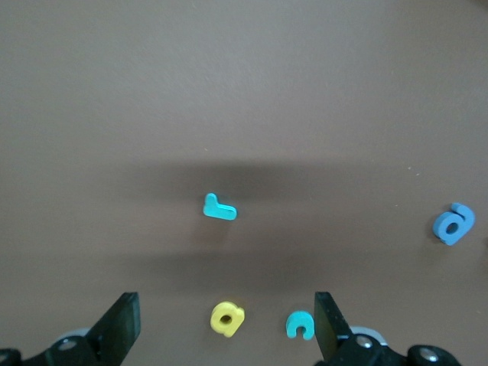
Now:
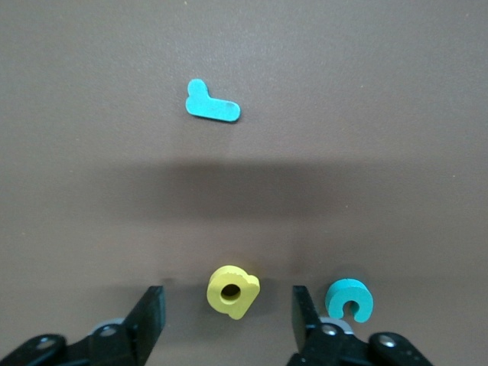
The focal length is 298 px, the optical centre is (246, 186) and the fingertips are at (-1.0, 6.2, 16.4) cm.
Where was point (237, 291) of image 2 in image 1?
[230, 319]
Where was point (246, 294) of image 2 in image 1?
[235, 321]
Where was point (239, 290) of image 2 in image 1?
[231, 318]
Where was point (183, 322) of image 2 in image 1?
[192, 341]
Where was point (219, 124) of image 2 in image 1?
[223, 221]
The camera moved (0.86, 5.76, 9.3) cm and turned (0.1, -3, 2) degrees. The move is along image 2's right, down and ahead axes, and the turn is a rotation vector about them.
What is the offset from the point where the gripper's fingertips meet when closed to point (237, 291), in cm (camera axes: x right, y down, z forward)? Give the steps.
In image 1: (230, 319)
Lens distortion: small
Corrected for the turn = (230, 319) rotated by (-0.1, 3, -2) degrees = (250, 320)
Shift in y = 320 - 291 = 29 px
Pixels from centre = 320 - 186 = 134 px
Depth = (focal length · move down - pixels from centre · move ahead) / shift = (298 · 5.76 - 134 · 9.3) / 29 = (1716.48 - 1246.2) / 29 = 470.28 / 29 = 16.2 cm
Right of the camera = (x - centre x) · depth / focal length = (237 - 246) · 16.2 / 298 = -0.5 cm
Down from the camera = (y - centre y) · depth / focal length = (291 - 186) · 16.2 / 298 = 5.7 cm
Offset = (right, down, depth) - fingertips = (-0.5, 5.7, 16.2) - (-1.0, 6.2, 16.4) = (0.5, -0.5, -0.2) cm
If I closed now, would that point be between the fingertips? yes
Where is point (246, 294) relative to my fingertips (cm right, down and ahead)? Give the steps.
In image 1: (235, 321)
Lens distortion: small
Corrected for the turn = (235, 321) rotated by (-0.1, 3, -2) degrees = (255, 322)
Shift in y = 322 - 294 = 28 px
Pixels from centre = 322 - 186 = 136 px
Depth = (focal length · move down - pixels from centre · move ahead) / shift = (298 · 5.76 - 136 · 9.3) / 28 = (1716.48 - 1264.8) / 28 = 451.68 / 28 = 16.1 cm
Right of the camera = (x - centre x) · depth / focal length = (246 - 246) · 16.1 / 298 = 0.0 cm
Down from the camera = (y - centre y) · depth / focal length = (294 - 186) · 16.1 / 298 = 5.8 cm
Offset = (right, down, depth) - fingertips = (0.0, 5.8, 16.1) - (-1.0, 6.2, 16.4) = (1.0, -0.4, -0.3) cm
If I closed now, would that point be between the fingertips? yes
